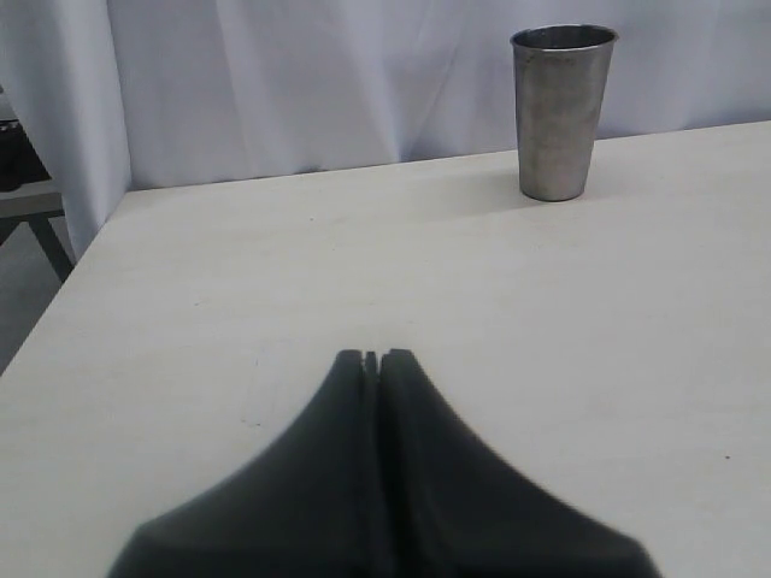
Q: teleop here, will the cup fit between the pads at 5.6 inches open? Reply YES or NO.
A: YES
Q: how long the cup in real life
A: About 6.2 inches.
